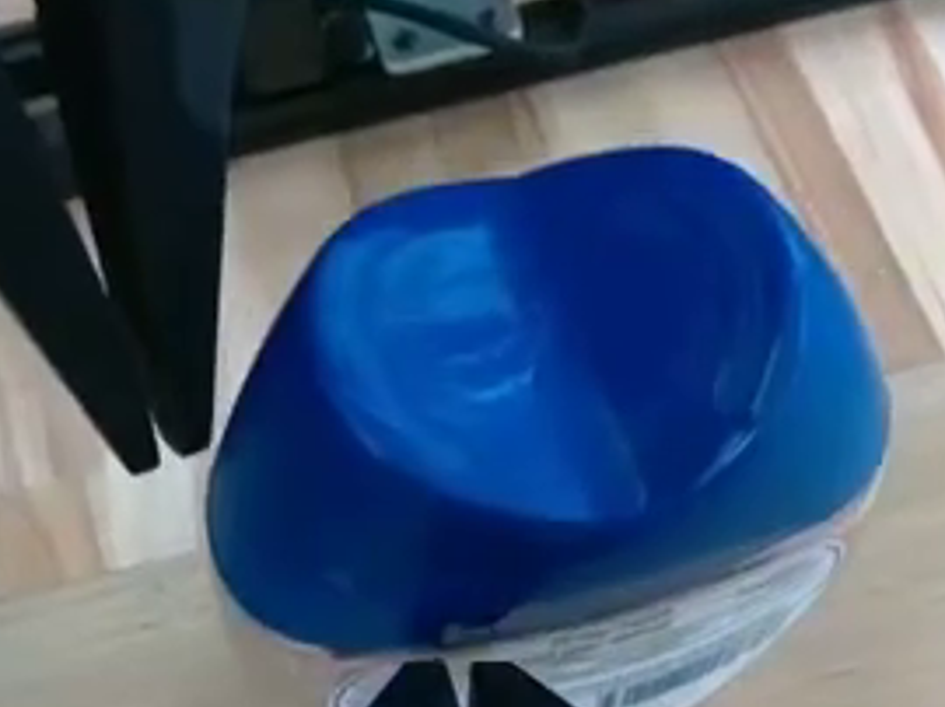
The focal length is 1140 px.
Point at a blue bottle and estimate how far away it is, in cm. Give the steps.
Pixel: (561, 414)
Edges: (215, 469), (860, 325)
Size in pixels = √((860 - 215)² + (469 - 325)²) = 661 px
Actual size ≈ 6.1 cm
Distance from the camera = focal length · actual size / size in pixels = 1140 · 6.1 / 661 = 10.5 cm
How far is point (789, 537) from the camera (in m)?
0.104
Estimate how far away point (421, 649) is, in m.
0.108
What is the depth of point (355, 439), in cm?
9.6
